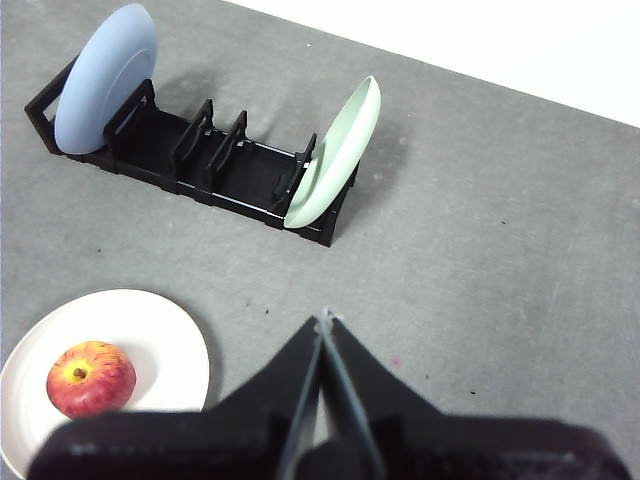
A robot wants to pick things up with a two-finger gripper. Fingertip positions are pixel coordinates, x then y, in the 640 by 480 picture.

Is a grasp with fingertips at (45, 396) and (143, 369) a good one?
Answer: Yes

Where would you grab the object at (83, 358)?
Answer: [[57, 422], [128, 343]]

